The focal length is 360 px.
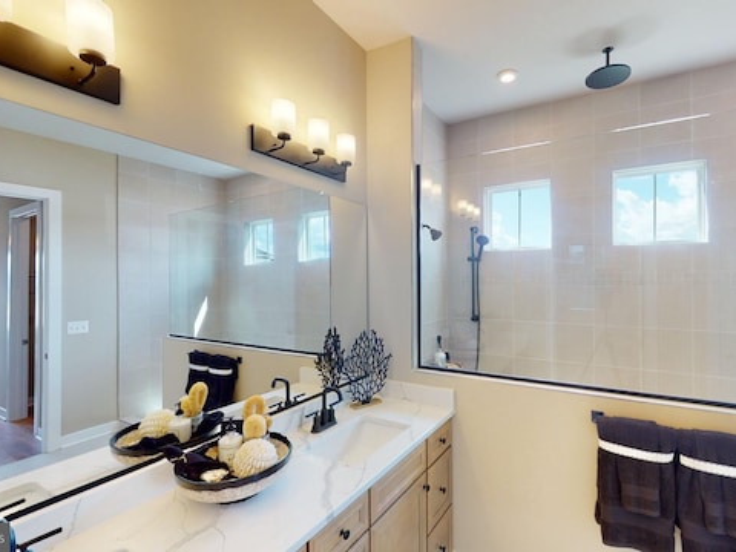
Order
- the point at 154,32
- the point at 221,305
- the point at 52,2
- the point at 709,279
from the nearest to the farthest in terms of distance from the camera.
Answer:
the point at 52,2, the point at 154,32, the point at 221,305, the point at 709,279

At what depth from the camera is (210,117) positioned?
1479mm

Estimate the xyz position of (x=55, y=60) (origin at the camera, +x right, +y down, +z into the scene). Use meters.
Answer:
(-0.82, -0.58, 1.09)

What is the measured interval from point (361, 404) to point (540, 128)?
2449 mm

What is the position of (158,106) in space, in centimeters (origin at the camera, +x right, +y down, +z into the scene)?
(-68, -57, 132)

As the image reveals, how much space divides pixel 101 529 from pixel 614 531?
1.85 m

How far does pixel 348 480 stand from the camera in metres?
1.28

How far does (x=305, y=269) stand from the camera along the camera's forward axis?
2.08m

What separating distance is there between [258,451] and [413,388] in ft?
3.53

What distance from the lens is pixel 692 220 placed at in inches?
80.7

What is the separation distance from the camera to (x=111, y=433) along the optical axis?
1247 millimetres

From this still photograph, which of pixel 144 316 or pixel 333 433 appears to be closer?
pixel 144 316

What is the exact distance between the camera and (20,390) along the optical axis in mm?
1121

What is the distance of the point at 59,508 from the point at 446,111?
3.07 meters

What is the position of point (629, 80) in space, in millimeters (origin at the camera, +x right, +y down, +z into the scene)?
(1832, -1362, 2326)

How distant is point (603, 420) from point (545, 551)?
763 millimetres

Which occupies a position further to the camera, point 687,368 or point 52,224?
point 687,368

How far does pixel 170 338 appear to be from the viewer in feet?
4.63

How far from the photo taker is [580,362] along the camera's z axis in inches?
88.4

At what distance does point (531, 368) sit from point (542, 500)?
2.80 feet

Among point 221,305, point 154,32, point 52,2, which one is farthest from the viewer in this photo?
point 221,305

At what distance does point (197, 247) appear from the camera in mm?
1509

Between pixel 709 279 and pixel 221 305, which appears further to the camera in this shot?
pixel 709 279
